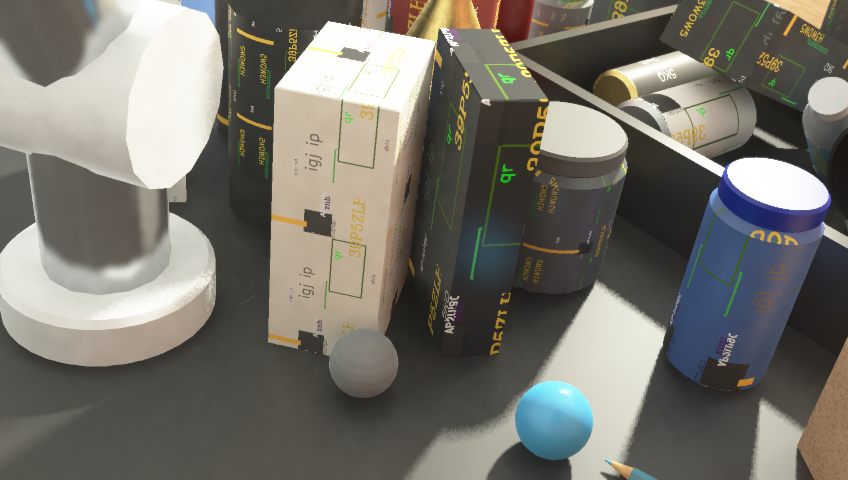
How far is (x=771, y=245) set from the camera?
0.535 metres

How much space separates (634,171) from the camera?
737 millimetres

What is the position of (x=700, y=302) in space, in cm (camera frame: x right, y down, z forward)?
(16.5, 3.7, 57.7)

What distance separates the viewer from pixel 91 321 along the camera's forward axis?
0.541 m

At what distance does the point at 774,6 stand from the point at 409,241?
1.113 feet

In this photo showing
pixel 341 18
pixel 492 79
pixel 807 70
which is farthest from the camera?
pixel 807 70

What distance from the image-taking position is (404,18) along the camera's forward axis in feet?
2.419

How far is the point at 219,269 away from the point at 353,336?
144mm

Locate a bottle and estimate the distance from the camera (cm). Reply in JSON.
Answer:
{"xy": [825, 119], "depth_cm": 71.6}

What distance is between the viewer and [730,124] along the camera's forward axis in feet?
2.589

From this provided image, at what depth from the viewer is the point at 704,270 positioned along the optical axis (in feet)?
1.866

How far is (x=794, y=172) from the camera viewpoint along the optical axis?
56.3cm

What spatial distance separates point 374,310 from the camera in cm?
56.3

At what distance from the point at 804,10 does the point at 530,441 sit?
3.211 meters

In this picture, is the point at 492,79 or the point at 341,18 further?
the point at 341,18

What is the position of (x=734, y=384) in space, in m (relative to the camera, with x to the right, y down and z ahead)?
(0.190, 0.088, 0.593)

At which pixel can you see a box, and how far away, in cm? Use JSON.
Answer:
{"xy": [345, 183], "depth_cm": 51.9}

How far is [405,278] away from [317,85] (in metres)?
0.195

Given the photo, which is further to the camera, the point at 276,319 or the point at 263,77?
the point at 263,77
